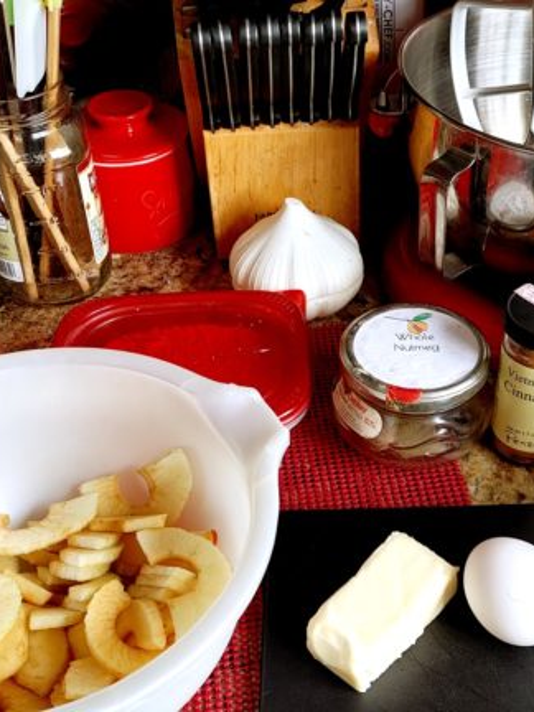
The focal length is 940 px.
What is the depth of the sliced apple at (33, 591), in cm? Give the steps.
Opposite edges: (13, 579), (48, 602)
Actual span ≈ 2.5 cm
Span in the image = sqrt((48 - 13)^2 + (602 - 579)^2) = 42 px
Depth = focal length * actual span / span in the image = 940 * 2.5 / 42 = 56.0 cm
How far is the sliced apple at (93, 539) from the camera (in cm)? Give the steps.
Opposite edges: (66, 540), (119, 540)
Actual span ≈ 3.3 cm
Span in the image = 119 - 66 = 53 px
Depth = focal length * actual span / span in the image = 940 * 3.3 / 53 = 58.5 cm
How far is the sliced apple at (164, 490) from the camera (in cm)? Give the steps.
Opposite edges: (171, 450), (170, 522)
Actual span ≈ 4.7 cm
Span in the image = sqrt((171 - 170)^2 + (522 - 450)^2) = 72 px
Depth = focal length * actual span / span in the image = 940 * 4.7 / 72 = 61.4 cm
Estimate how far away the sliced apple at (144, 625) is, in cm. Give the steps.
Opposite edges: (146, 598), (146, 651)
Actual span ≈ 3.0 cm
Span in the image = 651 - 598 = 53 px
Depth = focal length * actual span / span in the image = 940 * 3.0 / 53 = 53.2 cm
